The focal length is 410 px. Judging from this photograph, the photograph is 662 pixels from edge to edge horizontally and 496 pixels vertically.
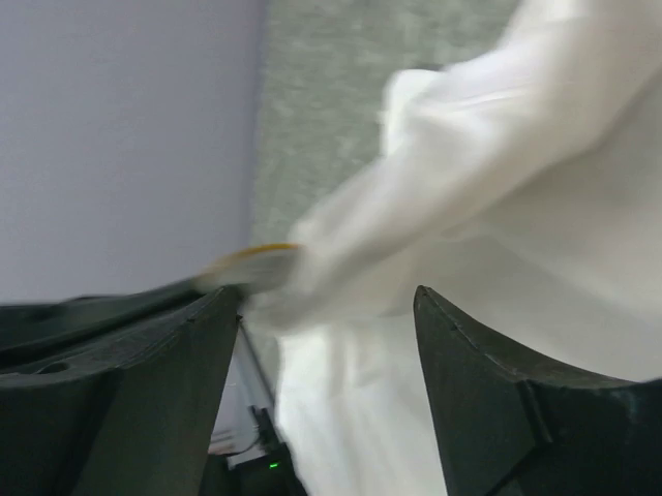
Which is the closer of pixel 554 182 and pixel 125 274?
pixel 554 182

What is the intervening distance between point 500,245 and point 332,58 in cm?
24.9

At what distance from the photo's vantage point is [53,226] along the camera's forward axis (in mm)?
569

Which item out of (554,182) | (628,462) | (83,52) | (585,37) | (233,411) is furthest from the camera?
(233,411)

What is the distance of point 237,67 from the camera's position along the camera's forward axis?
57.9 centimetres

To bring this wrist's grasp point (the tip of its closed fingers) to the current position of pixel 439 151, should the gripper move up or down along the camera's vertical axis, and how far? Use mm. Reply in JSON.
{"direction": "up", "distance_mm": 62}

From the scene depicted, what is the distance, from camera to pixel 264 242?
59.6 centimetres

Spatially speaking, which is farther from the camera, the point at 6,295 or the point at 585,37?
the point at 6,295

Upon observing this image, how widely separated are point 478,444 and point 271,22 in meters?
0.546

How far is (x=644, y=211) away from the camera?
0.492 ft

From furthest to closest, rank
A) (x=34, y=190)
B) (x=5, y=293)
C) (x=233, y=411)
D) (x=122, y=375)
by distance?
(x=233, y=411)
(x=5, y=293)
(x=34, y=190)
(x=122, y=375)

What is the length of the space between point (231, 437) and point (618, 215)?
0.902 m

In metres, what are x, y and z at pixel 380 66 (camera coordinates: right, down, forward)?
(0.031, -0.134, 0.303)

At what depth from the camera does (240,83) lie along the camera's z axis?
23.20 inches

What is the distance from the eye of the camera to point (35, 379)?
2.49 inches

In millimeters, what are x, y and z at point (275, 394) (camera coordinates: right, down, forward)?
(-94, 220, 602)

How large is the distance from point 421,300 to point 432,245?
0.412 feet

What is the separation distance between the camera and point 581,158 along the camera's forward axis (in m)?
0.170

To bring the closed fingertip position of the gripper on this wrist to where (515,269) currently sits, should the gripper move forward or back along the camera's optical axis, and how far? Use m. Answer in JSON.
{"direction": "forward", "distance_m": 0.055}

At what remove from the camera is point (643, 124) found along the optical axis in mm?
150

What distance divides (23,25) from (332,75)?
382 mm

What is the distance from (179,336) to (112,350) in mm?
15

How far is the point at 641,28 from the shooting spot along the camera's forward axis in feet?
0.488

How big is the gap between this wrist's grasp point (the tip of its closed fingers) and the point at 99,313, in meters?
0.090

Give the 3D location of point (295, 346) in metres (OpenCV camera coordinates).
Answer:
(-0.054, 0.124, 0.500)

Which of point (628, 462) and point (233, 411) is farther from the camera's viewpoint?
point (233, 411)

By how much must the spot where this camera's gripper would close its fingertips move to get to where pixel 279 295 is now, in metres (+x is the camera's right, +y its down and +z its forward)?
(-0.019, 0.002, 0.020)
